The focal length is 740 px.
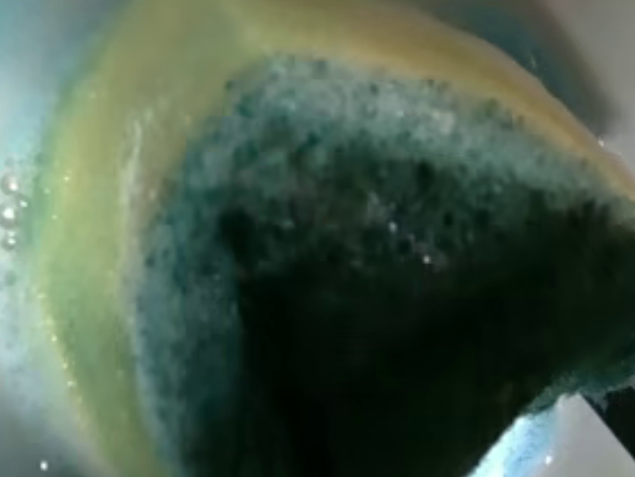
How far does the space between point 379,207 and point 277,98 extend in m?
0.017

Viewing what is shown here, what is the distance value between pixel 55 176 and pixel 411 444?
51mm

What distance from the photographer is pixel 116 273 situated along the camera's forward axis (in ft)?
0.281

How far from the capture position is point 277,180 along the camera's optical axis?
82 mm

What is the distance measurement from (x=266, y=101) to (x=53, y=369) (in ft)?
0.138

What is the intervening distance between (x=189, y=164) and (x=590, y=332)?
5.2 cm

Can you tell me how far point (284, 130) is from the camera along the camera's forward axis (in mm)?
81

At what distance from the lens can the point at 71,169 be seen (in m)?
0.083

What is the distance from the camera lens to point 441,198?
85 millimetres

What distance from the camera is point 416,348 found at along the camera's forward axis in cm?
8.6

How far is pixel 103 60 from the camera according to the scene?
0.268 ft

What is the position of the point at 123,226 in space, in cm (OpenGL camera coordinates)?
(-2.2, 0.1, -8.5)

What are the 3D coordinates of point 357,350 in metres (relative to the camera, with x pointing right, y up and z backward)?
(0.005, -0.013, -0.087)

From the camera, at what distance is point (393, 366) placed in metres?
0.086

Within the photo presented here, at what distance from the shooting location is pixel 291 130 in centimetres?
8.1

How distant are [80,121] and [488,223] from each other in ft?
0.156

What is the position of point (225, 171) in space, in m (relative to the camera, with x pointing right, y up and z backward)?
(-0.010, 0.007, -0.082)
